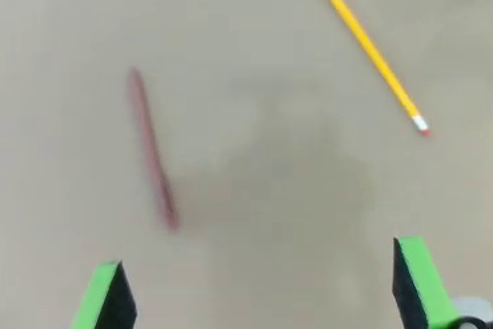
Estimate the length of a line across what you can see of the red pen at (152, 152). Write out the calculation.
Real size: about 14.5 cm
Edge pixels: (130, 68), (173, 229)
Size in the image = sqrt((173 - 130)^2 + (229 - 68)^2) = 167 px
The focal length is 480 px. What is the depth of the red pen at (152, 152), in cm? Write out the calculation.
Distance from the camera = focal length * real size / size in the image = 480 * 14.5 / 167 = 41.7 cm
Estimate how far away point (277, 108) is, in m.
0.41
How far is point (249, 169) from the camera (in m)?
0.41
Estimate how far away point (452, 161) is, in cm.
39.5
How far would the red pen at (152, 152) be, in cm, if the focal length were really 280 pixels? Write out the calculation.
Distance from the camera = focal length * real size / size in the image = 280 * 14.5 / 167 = 24.3 cm
